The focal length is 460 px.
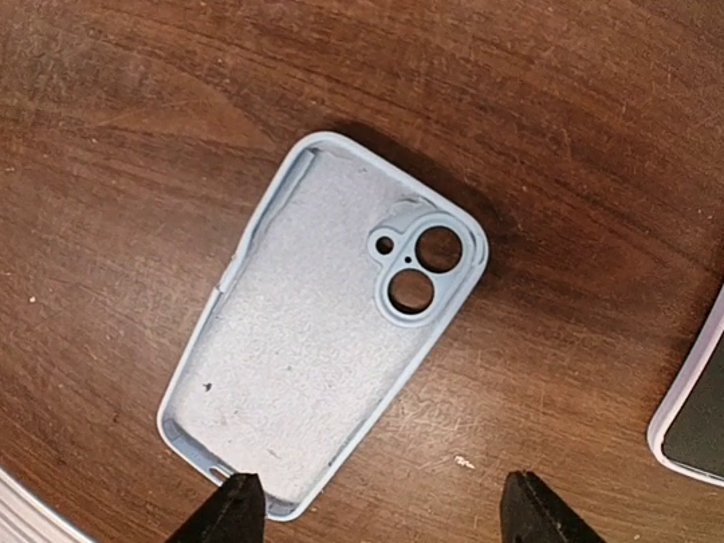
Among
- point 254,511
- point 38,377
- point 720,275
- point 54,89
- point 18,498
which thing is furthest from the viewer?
point 18,498

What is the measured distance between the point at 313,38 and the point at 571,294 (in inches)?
5.14

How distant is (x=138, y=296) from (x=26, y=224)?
83 millimetres

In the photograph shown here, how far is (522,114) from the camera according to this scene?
0.464 feet

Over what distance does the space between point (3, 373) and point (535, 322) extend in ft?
0.949

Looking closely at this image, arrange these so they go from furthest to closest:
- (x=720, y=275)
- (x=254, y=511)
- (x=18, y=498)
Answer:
(x=18, y=498), (x=720, y=275), (x=254, y=511)

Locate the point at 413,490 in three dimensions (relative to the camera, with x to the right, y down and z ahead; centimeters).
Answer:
(2.1, 9.1, 17.5)

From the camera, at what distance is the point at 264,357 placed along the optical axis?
0.173m

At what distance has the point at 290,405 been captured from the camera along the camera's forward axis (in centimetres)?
17.4

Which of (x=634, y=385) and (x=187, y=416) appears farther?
(x=187, y=416)

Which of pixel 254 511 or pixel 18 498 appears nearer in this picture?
pixel 254 511

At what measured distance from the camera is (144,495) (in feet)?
0.672

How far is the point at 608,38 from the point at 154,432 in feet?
0.832

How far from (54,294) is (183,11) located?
5.77 inches

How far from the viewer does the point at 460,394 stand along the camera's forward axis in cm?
16.3

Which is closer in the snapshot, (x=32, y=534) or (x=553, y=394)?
(x=553, y=394)

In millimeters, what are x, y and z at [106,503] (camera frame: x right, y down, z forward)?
(-149, 136, 214)

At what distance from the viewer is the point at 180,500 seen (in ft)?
0.656

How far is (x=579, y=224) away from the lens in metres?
0.145

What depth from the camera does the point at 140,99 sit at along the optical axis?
0.165m

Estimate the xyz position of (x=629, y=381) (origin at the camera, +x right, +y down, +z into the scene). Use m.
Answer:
(0.103, 0.043, 0.151)

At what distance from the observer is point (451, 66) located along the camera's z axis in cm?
14.3

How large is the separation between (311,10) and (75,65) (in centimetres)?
11.7
